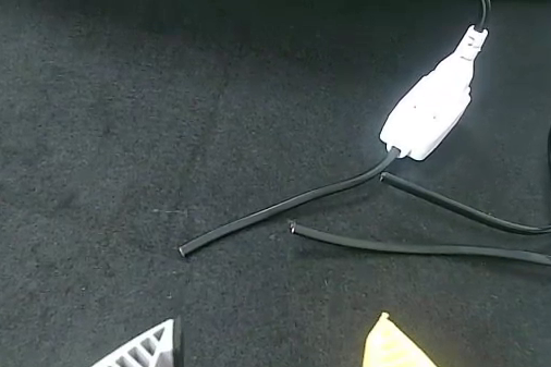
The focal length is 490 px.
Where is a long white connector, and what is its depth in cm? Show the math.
Location: (435, 105)
Endpoints: (423, 77), (463, 113)
Apparent span = √((463 − 423)² + (113 − 77)²) = 54 px
Physical span ≈ 2.9 cm
Distance = focal length × physical span / apparent span = 490 × 2.9 / 54 = 26.3 cm
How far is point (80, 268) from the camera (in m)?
0.23
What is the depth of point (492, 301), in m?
0.23
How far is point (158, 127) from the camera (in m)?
0.27
